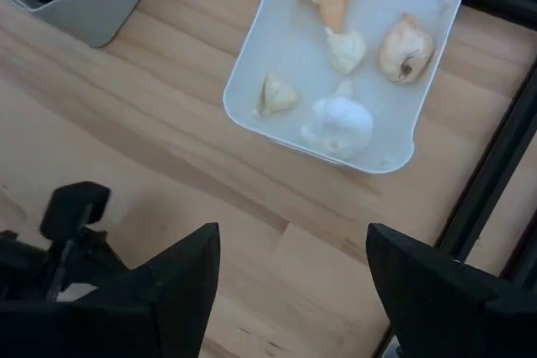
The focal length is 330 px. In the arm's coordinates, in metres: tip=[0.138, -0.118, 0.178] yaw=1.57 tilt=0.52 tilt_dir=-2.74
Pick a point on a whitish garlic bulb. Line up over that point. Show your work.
Whitish garlic bulb: pixel (279, 95)
Spot straight below the gripper: (325, 225)
Gap right in the picture: about -0.038 m
Gap up in the picture: about 0.117 m
Picture right, in the arm's axes = (cos(yaw), sin(yaw)) = (cos(1.57), sin(1.57)) = (0.001, 1.000)
Picture up, in the arm's axes = (-sin(yaw), cos(yaw)) = (-1.000, 0.001)
Move = gap right * picture right + gap up * picture up = -0.038 * (0.001, 1.000) + 0.117 * (-1.000, 0.001) = (-0.117, -0.038) m
Goal = tip + move = (0.138, -0.118) + (-0.117, -0.038) = (0.021, -0.156) m
Length of the move = sqrt((-0.117)^2 + (-0.038)^2) = 0.123 m
Lined up before moving (within 0.02 m)? 0.123 >= 0.02, so no
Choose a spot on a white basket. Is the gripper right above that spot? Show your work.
White basket: pixel (284, 49)
Spot straight below the gripper: (325, 225)
Gap right in the picture: about -0.034 m
Gap up in the picture: about 0.164 m
Picture right, in the arm's axes = (cos(yaw), sin(yaw)) = (cos(1.57), sin(1.57)) = (0.001, 1.000)
Picture up, in the arm's axes = (-sin(yaw), cos(yaw)) = (-1.000, 0.001)
Move = gap right * picture right + gap up * picture up = -0.034 * (0.001, 1.000) + 0.164 * (-1.000, 0.001) = (-0.164, -0.034) m
Goal = tip + move = (0.138, -0.118) + (-0.164, -0.034) = (-0.026, -0.152) m
Length of the move = sqrt((-0.164)^2 + (-0.034)^2) = 0.167 m
Lined up (within 0.02 m)? 0.167 >= 0.02, so no
